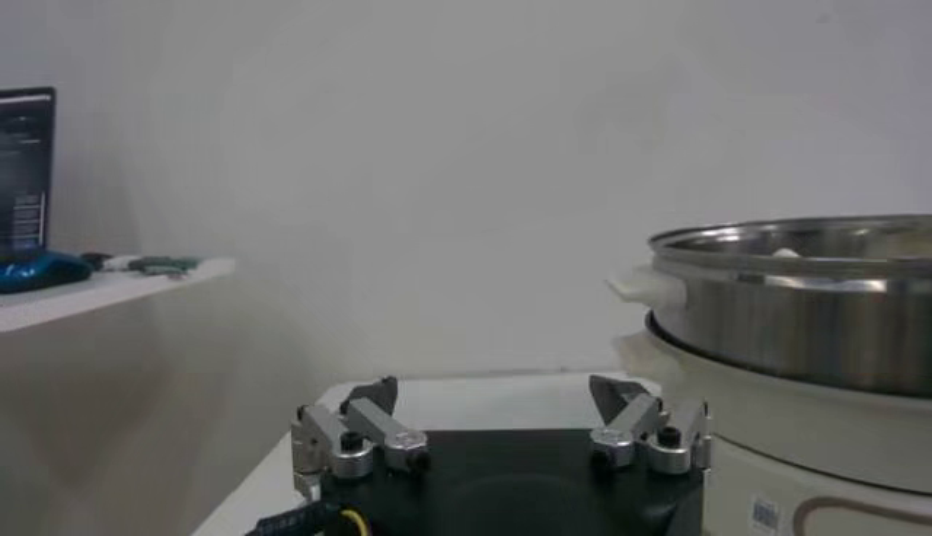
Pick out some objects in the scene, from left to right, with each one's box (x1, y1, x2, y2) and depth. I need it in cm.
1. stainless steel steamer pot: [612, 216, 932, 398]; 25.2 cm
2. white electric cooker: [612, 216, 932, 536]; 26.5 cm

